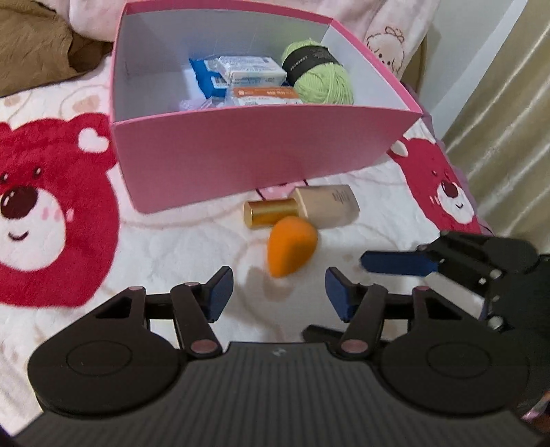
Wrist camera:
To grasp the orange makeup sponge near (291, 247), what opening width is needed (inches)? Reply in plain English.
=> The orange makeup sponge near (291, 247) is roughly 1.6 in across.
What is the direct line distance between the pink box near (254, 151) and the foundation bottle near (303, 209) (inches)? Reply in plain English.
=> The actual distance between the pink box near (254, 151) and the foundation bottle near (303, 209) is close to 2.7 in.
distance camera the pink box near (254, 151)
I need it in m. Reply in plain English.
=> The z-distance from the camera to the pink box near (254, 151) is 0.185 m.
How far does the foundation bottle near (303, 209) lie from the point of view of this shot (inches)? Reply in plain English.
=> The foundation bottle near (303, 209) is at a depth of 8.8 in.
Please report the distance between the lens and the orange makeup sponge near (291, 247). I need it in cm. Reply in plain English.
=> The orange makeup sponge near (291, 247) appears at a camera distance of 20.0 cm.
